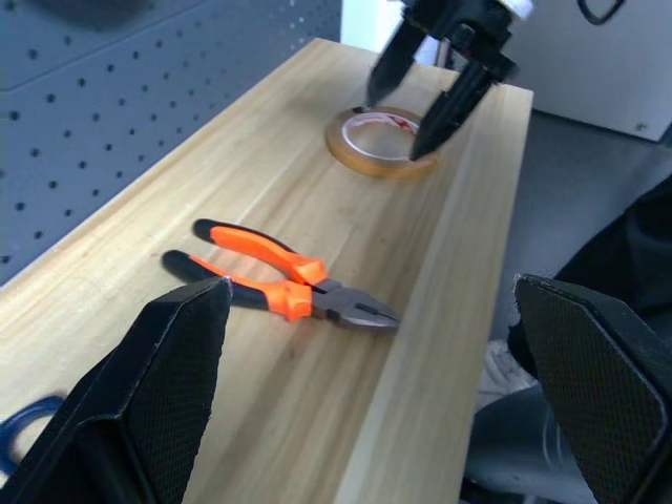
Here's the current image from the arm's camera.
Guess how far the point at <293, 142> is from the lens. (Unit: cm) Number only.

38.4

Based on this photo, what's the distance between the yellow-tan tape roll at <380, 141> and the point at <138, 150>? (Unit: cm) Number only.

21.3

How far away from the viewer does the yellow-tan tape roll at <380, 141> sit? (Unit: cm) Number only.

39.4

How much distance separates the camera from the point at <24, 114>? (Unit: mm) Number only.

235

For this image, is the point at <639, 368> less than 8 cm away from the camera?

yes

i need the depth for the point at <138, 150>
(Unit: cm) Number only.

32.3

